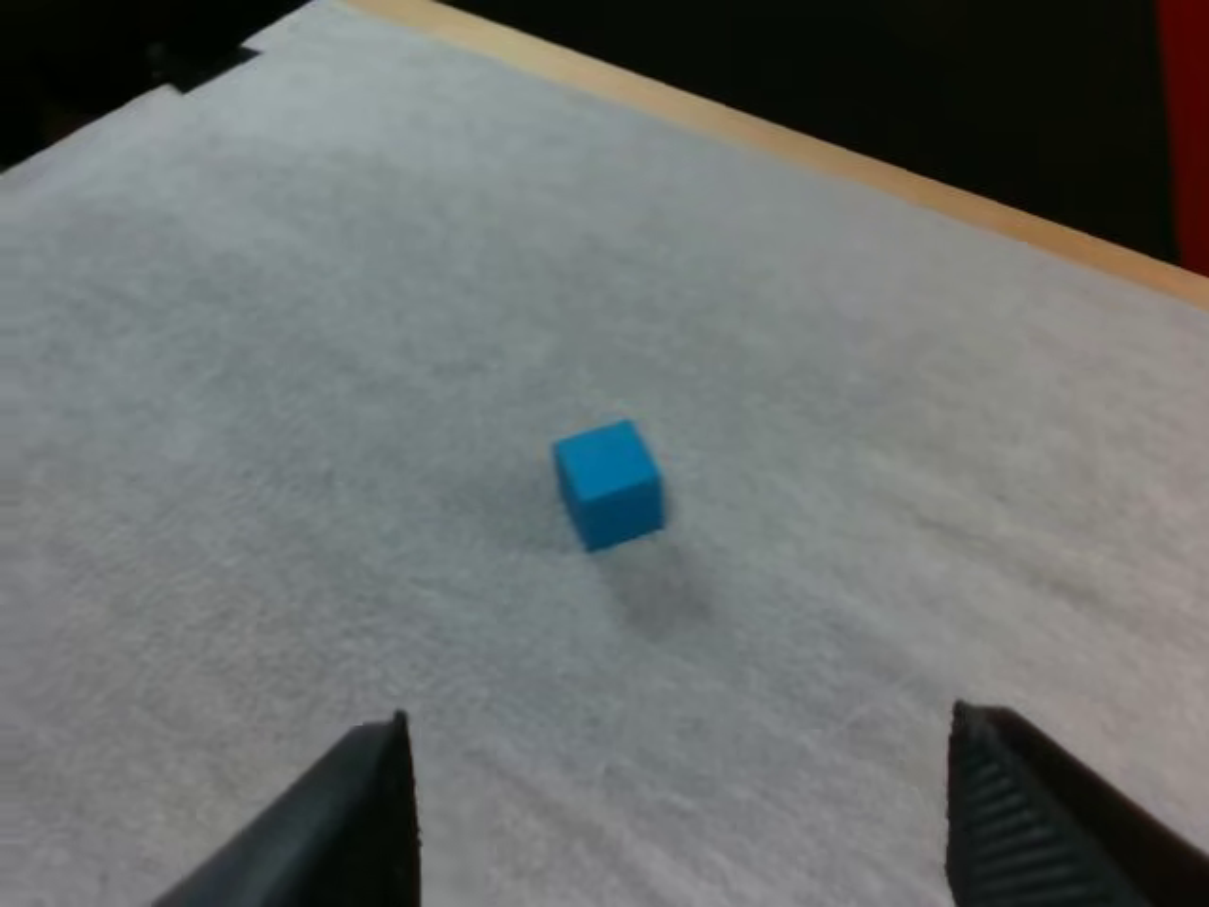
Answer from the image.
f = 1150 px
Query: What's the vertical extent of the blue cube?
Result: approx. 1.6 inches
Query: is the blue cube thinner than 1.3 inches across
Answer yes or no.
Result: no
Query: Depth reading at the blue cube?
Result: approx. 20.3 inches
